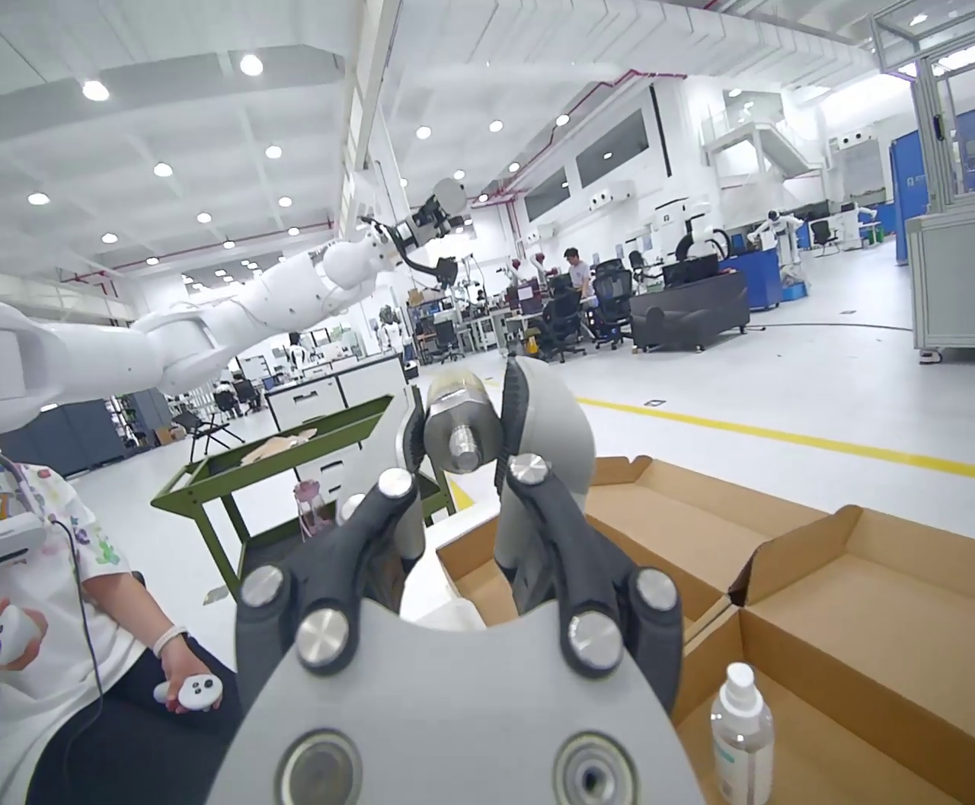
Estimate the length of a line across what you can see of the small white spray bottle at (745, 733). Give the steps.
True size: about 3.9 cm
Edge pixels: (711, 733), (774, 733)
Size in the image = 774 - 711 = 63 px
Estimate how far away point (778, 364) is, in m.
2.445
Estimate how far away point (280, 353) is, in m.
5.417
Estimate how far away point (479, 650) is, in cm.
5.7
